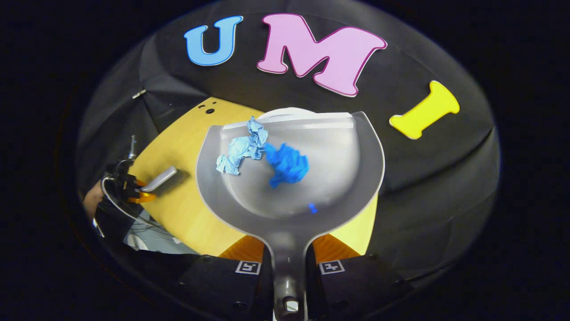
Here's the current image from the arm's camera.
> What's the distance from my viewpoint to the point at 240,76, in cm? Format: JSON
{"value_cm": 41.8}
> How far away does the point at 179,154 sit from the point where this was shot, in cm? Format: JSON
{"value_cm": 46.4}
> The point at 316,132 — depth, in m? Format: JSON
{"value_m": 0.142}
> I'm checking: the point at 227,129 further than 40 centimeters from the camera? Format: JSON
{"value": false}
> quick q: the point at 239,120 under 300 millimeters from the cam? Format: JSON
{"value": false}
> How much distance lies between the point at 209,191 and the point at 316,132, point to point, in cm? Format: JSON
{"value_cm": 12.6}
